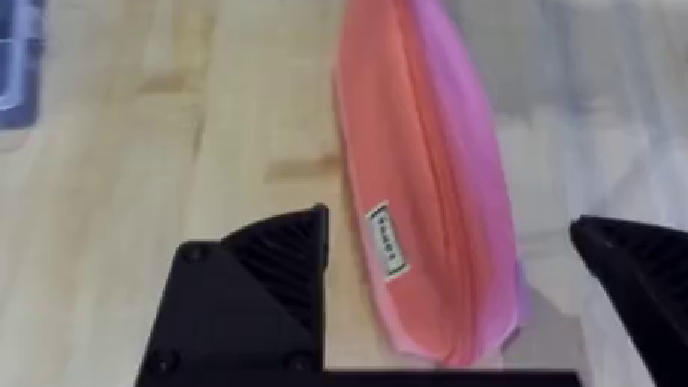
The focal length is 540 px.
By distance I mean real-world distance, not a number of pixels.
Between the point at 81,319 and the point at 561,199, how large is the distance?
283 millimetres

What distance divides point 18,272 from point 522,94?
0.32m

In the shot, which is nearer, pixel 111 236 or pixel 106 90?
pixel 111 236

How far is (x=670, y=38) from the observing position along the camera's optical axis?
0.37 meters

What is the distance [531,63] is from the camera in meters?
0.36

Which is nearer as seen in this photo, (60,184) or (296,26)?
(60,184)

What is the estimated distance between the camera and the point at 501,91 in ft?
1.16

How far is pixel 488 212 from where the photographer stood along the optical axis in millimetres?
240

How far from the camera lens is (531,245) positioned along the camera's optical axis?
316 mm

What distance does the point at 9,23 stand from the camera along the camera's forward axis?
1.094 feet

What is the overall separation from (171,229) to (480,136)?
18.3 cm

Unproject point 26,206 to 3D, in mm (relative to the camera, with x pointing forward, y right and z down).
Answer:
(323, -191, 8)

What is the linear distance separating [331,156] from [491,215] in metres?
0.12

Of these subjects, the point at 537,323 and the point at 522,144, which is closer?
the point at 537,323

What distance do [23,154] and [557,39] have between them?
1.167 ft

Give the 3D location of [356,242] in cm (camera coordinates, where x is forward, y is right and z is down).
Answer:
(31.5, 0.7, 2.8)

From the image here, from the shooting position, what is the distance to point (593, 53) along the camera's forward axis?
366mm

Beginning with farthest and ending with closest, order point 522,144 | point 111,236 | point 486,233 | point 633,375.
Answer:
point 522,144
point 111,236
point 633,375
point 486,233

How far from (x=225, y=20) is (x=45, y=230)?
18.0 cm

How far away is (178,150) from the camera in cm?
33.7

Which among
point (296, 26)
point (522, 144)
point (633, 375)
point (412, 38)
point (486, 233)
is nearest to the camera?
point (486, 233)

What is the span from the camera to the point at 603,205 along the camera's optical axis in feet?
1.06

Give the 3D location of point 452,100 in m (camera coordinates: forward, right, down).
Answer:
(0.254, 0.051, -0.043)
